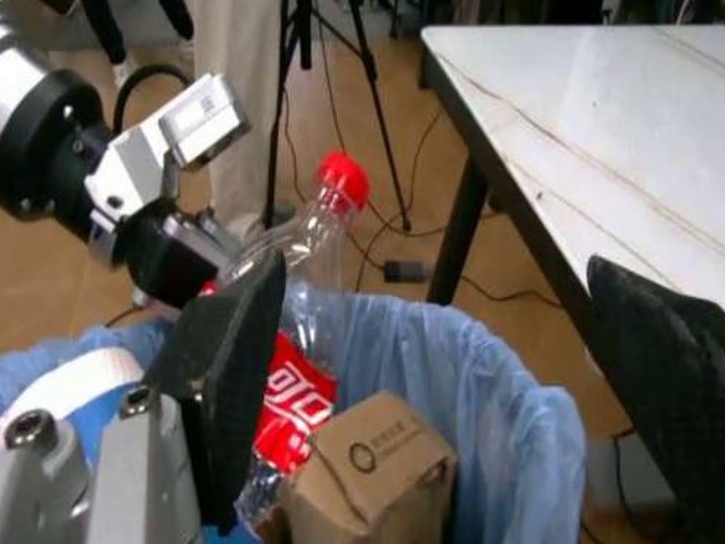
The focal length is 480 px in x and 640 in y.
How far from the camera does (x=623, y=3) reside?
2273 millimetres

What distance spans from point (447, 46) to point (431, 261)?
1007 millimetres

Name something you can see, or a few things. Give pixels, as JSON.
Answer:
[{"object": "brown carton", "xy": [362, 487]}, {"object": "red cap", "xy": [344, 179]}]

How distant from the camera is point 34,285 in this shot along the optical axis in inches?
57.89

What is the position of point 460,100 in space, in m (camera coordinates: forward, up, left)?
(0.559, 0.153, -0.118)

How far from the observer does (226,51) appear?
113.2 cm

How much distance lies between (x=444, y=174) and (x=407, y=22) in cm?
123.4

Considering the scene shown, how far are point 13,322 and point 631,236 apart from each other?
1558mm

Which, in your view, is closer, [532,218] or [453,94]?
[532,218]

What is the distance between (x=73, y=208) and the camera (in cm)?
32.0

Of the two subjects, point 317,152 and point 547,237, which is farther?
point 317,152

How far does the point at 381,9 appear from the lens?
327.3 cm

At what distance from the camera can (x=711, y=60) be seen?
2.192 ft

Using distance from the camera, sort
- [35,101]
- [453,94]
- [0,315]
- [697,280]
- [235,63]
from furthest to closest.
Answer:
[0,315] > [235,63] > [453,94] > [697,280] > [35,101]

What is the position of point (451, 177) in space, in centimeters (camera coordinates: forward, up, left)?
(199.1, 30.0, -38.1)

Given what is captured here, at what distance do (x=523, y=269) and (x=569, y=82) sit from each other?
3.586 feet

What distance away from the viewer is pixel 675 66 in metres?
0.64

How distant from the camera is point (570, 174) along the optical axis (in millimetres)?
446
